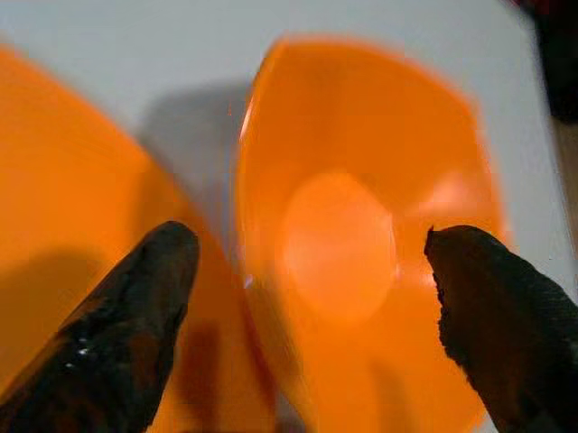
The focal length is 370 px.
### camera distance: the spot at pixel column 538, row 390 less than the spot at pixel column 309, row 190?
yep

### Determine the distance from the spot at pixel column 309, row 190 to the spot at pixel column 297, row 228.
22mm

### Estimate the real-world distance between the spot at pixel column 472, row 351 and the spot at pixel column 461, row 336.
5mm

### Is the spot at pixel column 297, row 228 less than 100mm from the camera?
nope

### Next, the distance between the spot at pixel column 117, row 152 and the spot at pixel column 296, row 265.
98mm

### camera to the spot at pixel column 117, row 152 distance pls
147mm

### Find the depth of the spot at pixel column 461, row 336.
85mm

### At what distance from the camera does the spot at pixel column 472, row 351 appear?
81mm

